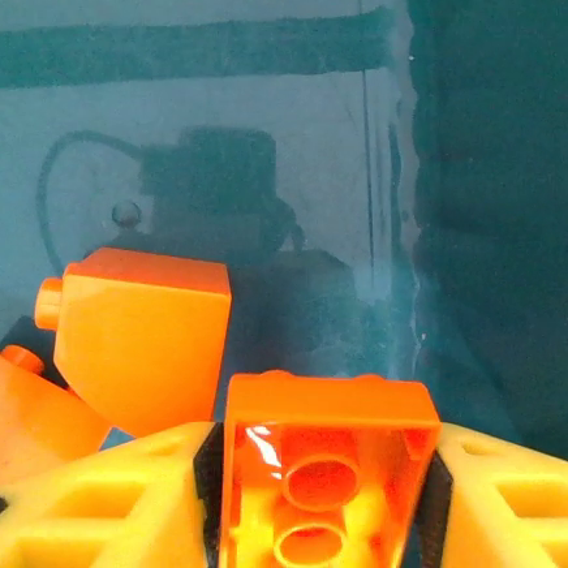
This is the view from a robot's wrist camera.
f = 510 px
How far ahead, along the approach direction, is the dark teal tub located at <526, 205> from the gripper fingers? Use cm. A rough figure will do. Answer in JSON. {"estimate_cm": 2}
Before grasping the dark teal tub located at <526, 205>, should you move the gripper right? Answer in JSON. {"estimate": true}
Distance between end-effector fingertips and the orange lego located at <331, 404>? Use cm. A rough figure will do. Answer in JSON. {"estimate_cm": 2}
